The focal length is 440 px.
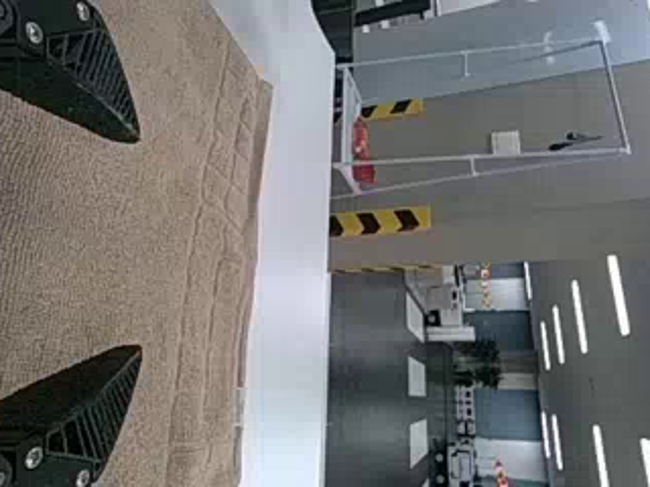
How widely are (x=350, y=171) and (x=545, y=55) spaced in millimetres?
1150

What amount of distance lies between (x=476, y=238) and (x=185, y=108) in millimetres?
2177

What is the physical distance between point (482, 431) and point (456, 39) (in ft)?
46.844

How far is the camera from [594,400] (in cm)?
724.4

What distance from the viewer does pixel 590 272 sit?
708.1cm

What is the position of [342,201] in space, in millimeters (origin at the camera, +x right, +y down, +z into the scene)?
(85, -212, 2250)

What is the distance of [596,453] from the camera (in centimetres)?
729.5

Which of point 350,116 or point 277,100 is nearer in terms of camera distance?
point 277,100

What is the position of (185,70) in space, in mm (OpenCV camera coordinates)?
(-95, -118, 295)

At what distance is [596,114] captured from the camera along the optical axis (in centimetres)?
201.0

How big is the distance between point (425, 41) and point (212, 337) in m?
2.574

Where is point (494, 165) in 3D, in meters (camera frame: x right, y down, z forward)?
(0.794, -0.368, 2.089)

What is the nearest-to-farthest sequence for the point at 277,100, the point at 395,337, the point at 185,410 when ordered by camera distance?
the point at 185,410 < the point at 277,100 < the point at 395,337

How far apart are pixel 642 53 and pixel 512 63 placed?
60.6 centimetres

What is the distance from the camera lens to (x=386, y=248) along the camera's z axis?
2.498 metres

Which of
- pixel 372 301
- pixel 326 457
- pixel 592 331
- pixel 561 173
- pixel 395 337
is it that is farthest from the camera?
pixel 592 331

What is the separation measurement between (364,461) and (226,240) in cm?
403.4

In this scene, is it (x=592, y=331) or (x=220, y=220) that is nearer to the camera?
(x=220, y=220)

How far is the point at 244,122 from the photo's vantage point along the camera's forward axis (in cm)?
36.2

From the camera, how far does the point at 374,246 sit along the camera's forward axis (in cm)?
248.1

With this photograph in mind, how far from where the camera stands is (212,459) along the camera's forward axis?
0.280m

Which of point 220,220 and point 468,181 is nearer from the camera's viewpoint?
point 220,220

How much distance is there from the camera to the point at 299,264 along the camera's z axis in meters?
0.482
